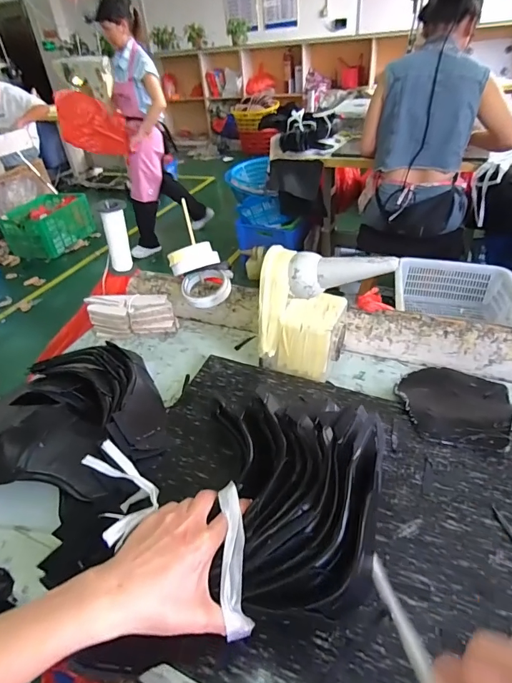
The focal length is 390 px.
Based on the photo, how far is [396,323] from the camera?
0.673 meters

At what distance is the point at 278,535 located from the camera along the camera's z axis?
33.8 cm

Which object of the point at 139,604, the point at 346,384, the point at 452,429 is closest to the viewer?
the point at 139,604

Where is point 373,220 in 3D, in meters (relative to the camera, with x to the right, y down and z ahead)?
(0.504, -0.523, 1.696)

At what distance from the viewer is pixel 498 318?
127.5 cm

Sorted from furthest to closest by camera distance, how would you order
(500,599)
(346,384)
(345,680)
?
(346,384) → (500,599) → (345,680)

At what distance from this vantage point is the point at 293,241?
2.498 metres

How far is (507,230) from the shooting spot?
6.525 feet

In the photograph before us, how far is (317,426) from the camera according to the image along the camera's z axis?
429 mm

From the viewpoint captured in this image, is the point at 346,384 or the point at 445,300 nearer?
the point at 346,384

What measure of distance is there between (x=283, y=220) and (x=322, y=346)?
2149 mm

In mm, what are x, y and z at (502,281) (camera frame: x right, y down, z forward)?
(818, -198, 1305)

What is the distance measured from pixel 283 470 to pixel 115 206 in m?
0.624

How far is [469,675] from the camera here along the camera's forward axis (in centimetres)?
18.9

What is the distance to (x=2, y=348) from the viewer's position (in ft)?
7.320

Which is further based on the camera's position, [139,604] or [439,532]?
[439,532]

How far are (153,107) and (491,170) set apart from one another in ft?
6.439

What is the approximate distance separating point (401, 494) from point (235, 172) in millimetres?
2604

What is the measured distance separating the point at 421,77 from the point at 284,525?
5.236ft

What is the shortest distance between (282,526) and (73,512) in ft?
0.953

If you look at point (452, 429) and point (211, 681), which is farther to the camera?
point (452, 429)

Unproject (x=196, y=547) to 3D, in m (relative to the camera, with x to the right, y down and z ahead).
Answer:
(-0.049, 0.172, 0.330)

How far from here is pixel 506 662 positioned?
0.191 m
